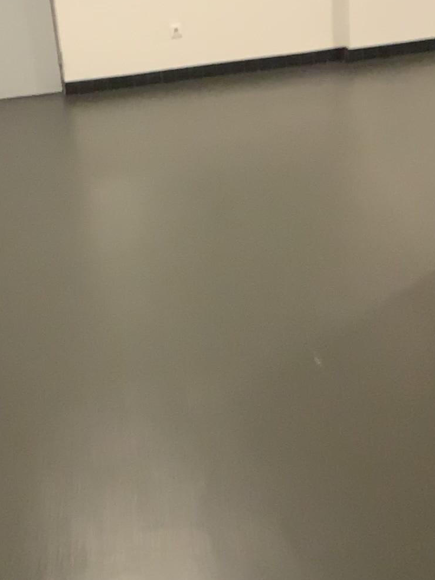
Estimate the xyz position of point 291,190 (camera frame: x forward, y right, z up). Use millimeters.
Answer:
(4201, 326, 444)

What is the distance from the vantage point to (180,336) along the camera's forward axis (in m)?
3.01

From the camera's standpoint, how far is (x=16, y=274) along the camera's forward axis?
11.7 feet

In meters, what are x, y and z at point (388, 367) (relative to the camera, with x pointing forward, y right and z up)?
(2.76, 0.48, -0.22)

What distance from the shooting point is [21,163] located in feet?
16.0

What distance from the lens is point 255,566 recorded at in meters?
2.03

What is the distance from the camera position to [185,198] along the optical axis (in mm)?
4184

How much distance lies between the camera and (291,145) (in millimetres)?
4818

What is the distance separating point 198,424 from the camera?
2.54m

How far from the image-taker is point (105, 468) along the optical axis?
7.81 feet

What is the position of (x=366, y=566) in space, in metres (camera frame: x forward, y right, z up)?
(2.02, 0.30, -0.57)

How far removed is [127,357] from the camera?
290 cm
